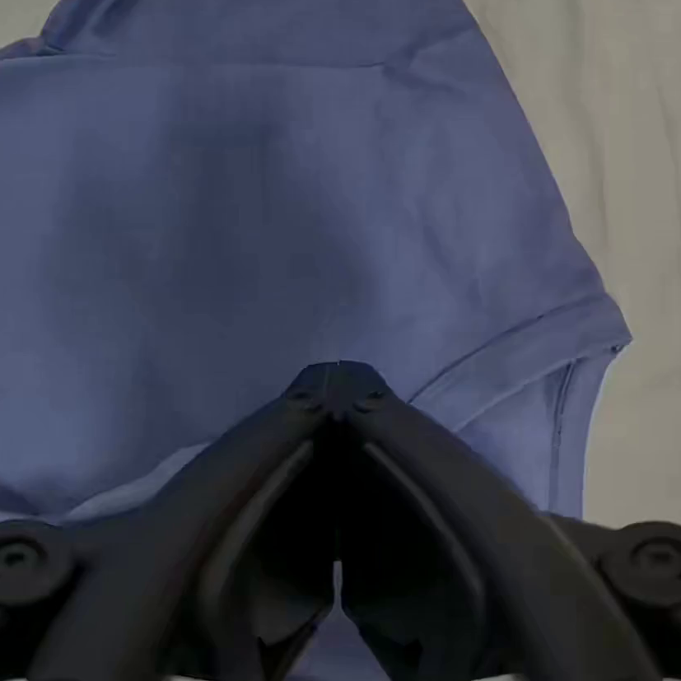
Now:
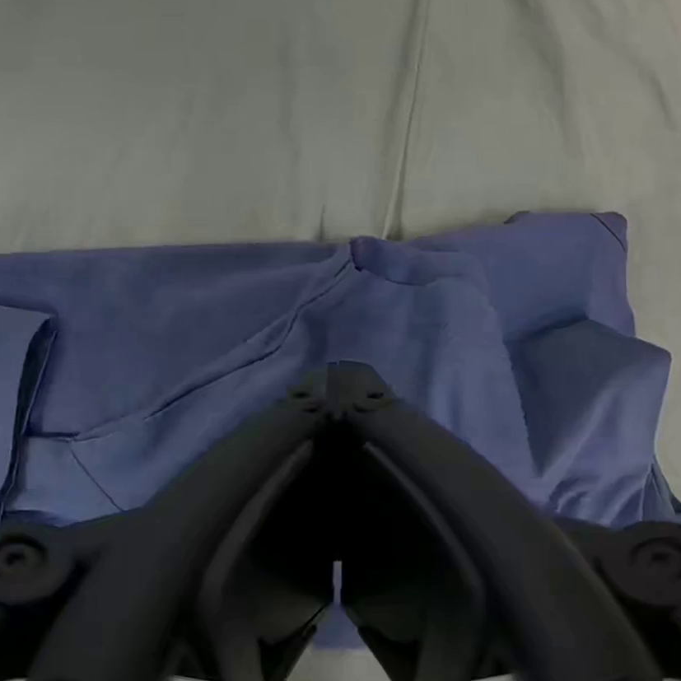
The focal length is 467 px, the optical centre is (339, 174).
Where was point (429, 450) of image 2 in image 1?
on the gripper
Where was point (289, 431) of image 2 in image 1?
on the gripper
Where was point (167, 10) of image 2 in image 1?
out of view
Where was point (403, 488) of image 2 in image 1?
on the gripper
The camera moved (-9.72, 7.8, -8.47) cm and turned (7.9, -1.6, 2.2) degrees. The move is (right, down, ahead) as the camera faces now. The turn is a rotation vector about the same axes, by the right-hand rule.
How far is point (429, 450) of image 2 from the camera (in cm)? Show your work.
Same point in image 1: it moves with the camera, so can't triangulate
Estimated depth ≈ 6.8 cm
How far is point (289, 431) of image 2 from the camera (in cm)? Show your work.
Same point in image 1: it moves with the camera, so can't triangulate
Estimated depth ≈ 7.6 cm
